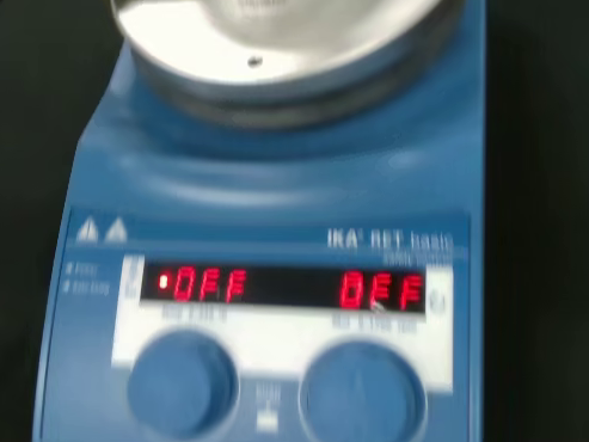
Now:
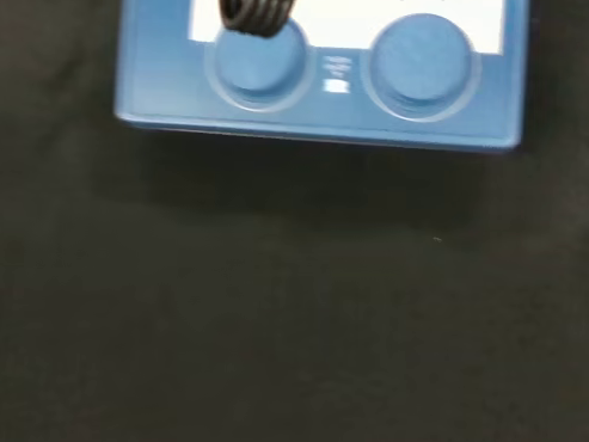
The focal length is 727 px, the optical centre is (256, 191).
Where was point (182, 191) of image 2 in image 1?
out of view
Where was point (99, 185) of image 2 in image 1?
out of view
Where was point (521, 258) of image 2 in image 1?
out of view
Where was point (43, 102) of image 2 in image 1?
out of view
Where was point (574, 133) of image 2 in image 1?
out of view
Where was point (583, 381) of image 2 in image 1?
out of view
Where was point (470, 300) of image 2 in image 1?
out of view
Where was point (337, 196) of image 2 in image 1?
out of view
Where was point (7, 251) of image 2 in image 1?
out of view
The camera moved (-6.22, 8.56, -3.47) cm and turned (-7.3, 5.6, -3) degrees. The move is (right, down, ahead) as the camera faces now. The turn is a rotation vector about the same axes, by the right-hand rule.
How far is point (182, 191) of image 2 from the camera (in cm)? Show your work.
Match in image 1: out of view, so can't triangulate
Depth ~ 31.3 cm
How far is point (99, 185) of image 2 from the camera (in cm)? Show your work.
Match in image 1: out of view, so can't triangulate
Depth ~ 31.8 cm
